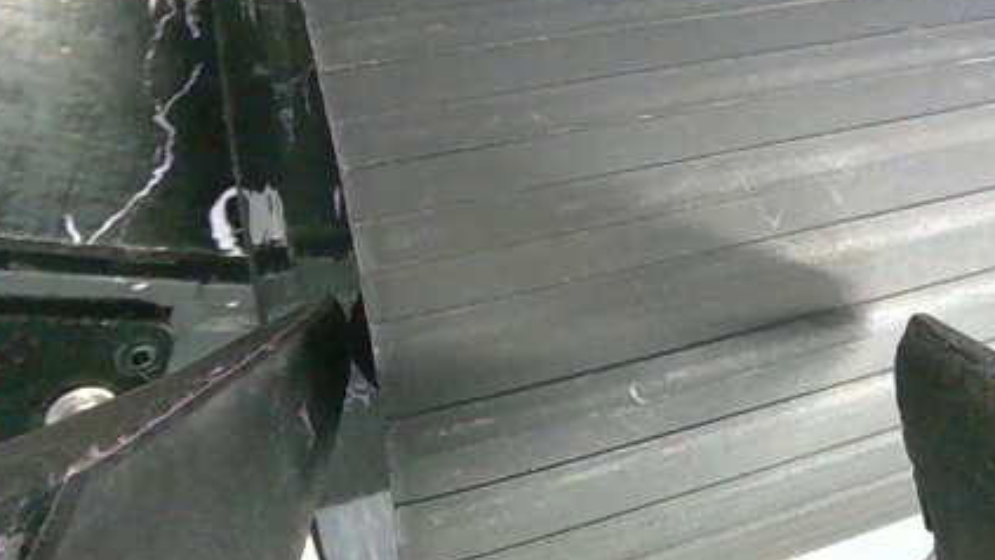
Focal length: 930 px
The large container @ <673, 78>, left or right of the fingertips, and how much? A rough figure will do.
0.01 m to the right

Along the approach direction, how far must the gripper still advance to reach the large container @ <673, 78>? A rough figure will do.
0.02 m

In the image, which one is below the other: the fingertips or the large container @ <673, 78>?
the fingertips

